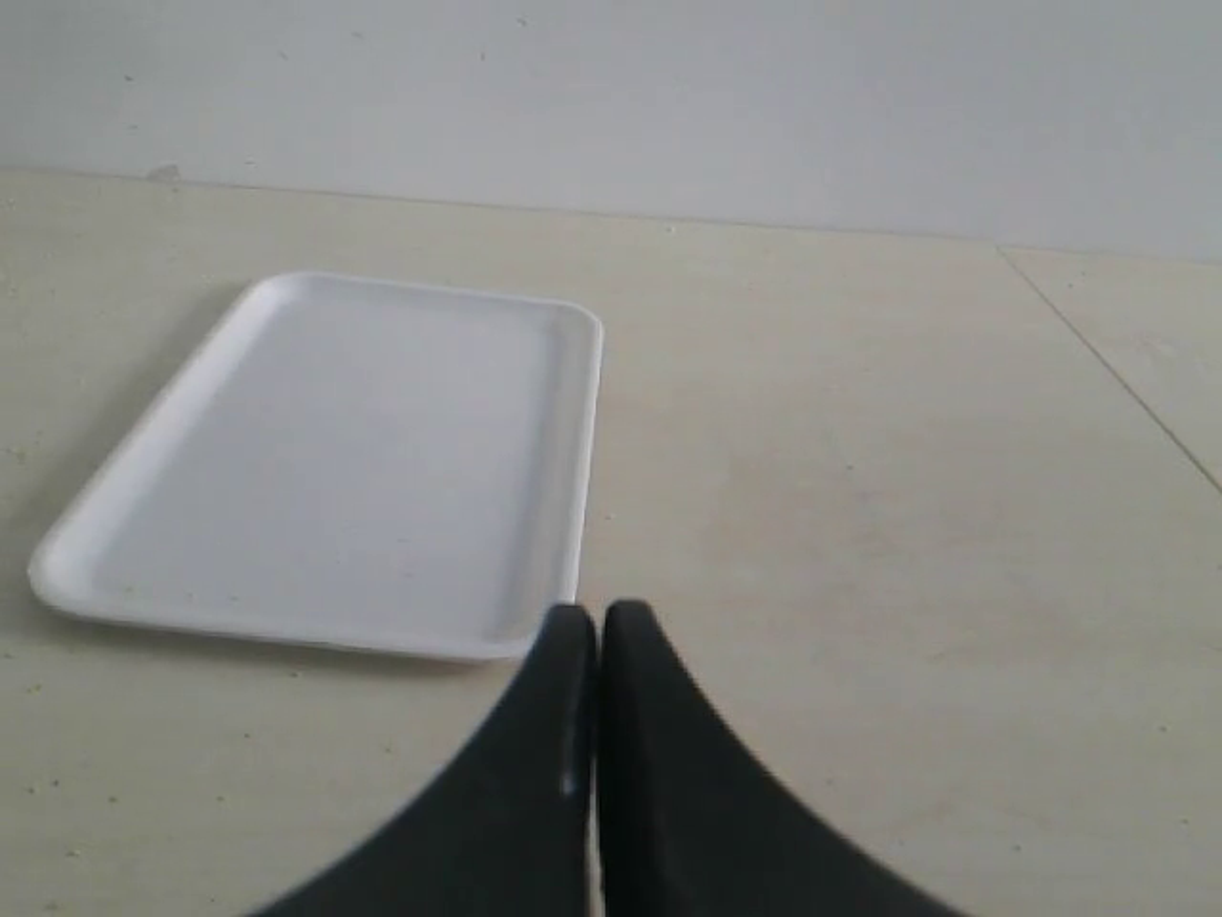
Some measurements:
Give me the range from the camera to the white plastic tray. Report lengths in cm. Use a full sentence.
The depth at the white plastic tray is 41.7 cm.
